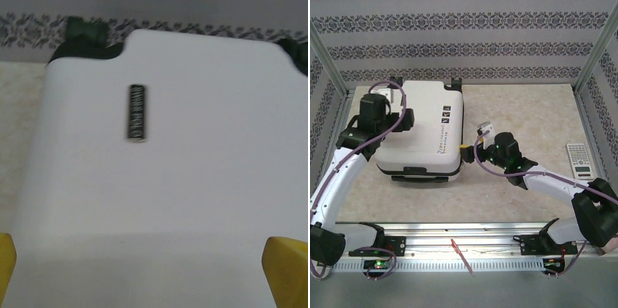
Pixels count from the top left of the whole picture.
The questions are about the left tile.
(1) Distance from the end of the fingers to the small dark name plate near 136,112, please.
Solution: 12.9 centimeters.
